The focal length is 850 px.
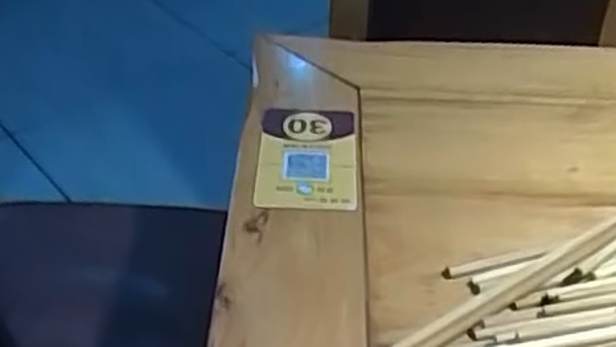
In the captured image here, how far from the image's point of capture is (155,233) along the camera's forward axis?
0.896 meters

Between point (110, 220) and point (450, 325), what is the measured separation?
0.524 m

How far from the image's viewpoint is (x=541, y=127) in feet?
2.126

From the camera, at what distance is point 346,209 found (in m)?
0.555

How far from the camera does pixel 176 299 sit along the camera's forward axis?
82.2 cm

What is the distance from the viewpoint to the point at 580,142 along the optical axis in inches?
24.89

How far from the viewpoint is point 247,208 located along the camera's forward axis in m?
0.550

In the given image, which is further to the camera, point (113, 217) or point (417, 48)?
point (113, 217)

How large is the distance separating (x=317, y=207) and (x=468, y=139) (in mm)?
142

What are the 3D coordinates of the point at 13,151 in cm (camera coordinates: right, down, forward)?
(-64.3, -4.8, 184.3)

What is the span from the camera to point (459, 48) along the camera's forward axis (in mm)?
724

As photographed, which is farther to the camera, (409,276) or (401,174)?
(401,174)

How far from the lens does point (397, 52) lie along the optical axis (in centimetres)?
71.3

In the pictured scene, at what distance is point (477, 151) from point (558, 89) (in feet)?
0.384

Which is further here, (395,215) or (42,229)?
(42,229)

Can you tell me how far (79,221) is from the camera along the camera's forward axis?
0.905 meters

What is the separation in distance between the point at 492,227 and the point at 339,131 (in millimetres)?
140

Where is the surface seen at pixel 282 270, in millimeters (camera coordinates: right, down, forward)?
(-16, 59, 512)

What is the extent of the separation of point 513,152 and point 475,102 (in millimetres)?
69

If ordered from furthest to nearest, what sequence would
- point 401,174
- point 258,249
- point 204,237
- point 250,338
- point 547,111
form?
point 204,237
point 547,111
point 401,174
point 258,249
point 250,338

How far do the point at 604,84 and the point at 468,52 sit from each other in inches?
4.46

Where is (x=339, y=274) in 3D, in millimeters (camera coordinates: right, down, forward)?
(19, 61, 508)

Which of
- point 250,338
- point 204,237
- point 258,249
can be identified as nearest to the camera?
point 250,338
